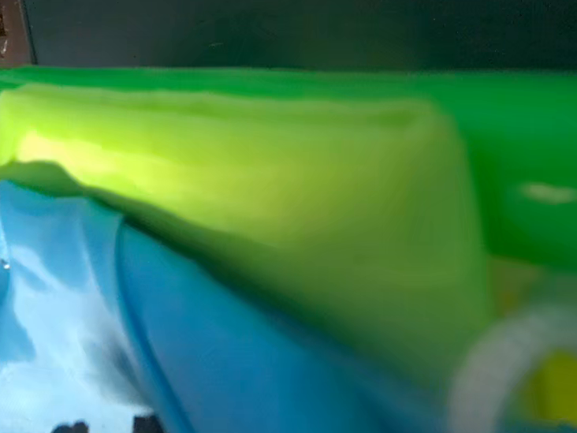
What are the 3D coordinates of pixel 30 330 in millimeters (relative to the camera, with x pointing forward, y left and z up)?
(110, 57, -25)

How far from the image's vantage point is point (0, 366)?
0.397 ft

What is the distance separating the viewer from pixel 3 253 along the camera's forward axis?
117 millimetres

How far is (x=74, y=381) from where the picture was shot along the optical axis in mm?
104

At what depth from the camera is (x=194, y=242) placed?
98mm

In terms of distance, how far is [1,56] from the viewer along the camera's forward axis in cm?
33.0

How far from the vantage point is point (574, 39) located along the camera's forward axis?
0.14 meters

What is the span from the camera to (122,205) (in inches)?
4.01

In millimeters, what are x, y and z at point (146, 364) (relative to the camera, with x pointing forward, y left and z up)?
(87, 23, -23)

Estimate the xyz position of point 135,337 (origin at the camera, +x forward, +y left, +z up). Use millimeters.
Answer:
(88, 25, -19)

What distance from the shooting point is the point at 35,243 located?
0.10 metres

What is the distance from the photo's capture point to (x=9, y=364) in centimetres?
11.9
